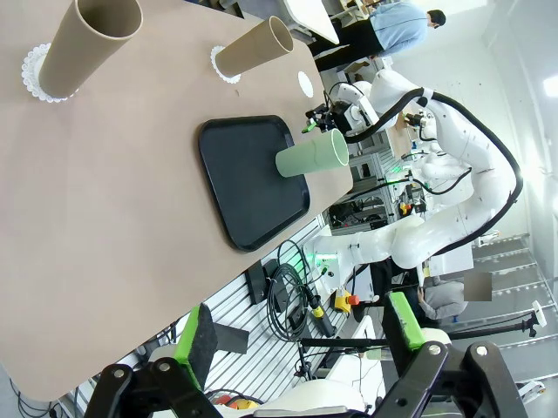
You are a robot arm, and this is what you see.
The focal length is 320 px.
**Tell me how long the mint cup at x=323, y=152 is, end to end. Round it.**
Maybe 0.17 meters.

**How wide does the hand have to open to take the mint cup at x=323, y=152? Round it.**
It's about 0.07 meters across.

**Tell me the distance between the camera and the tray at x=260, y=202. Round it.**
Around 0.67 meters.

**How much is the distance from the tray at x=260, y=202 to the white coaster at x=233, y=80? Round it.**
approx 0.29 meters

